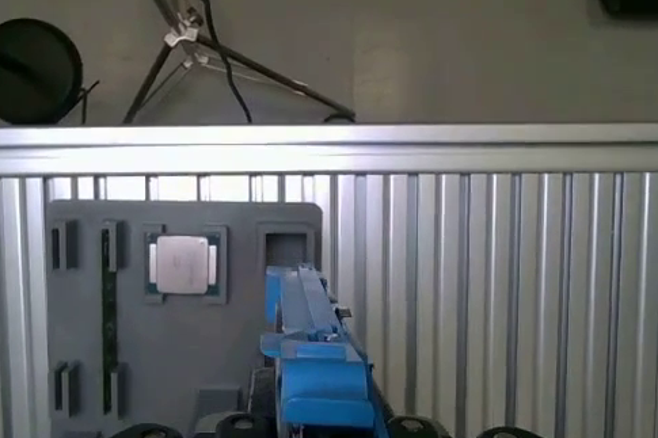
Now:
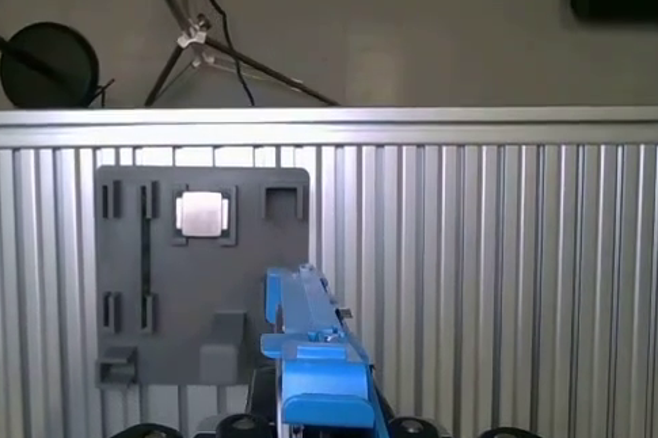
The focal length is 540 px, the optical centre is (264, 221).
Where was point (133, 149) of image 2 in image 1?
[95, 179]
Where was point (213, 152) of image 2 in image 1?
[198, 182]
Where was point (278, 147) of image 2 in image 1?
[281, 175]
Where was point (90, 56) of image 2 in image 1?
[72, 55]
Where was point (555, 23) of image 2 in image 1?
[583, 21]
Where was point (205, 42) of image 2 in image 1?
[197, 40]
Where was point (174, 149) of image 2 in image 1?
[147, 179]
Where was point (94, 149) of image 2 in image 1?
[44, 179]
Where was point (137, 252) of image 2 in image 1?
[99, 313]
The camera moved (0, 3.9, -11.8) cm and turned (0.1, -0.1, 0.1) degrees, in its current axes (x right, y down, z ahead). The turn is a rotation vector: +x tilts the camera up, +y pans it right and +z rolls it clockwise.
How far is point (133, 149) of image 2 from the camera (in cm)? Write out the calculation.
In image 1: (95, 179)
Lens distortion: small
With the camera's turn undone = (95, 179) rotated by (-0.1, 0.1, -0.1) degrees = (96, 180)
Disparity in x = 96 - 133 = -37 px
Pixels from centre = 96 - 264 = -168 px
Depth = (focal length × move right - pixels from centre × move ahead) / disparity = (540 × 0 - (-168) × (-11.8)) / (-37) = (0 - 1982.4) / (-37) = -1982.4 / (-37) = 53.6 cm
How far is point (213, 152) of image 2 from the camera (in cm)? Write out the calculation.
In image 1: (198, 182)
Lens distortion: small
With the camera's turn undone = (198, 182) rotated by (-0.1, 0.1, -0.1) degrees = (199, 183)
Disparity in y = 183 - 152 = 31 px
Pixels from centre = 183 - 221 = -38 px
Depth = (focal length × move down - pixels from centre × move ahead) / disparity = (540 × 3.9 - (-38) × (-11.8)) / 31 = (2106 - 448.4) / 31 = 1657.6 / 31 = 53.5 cm
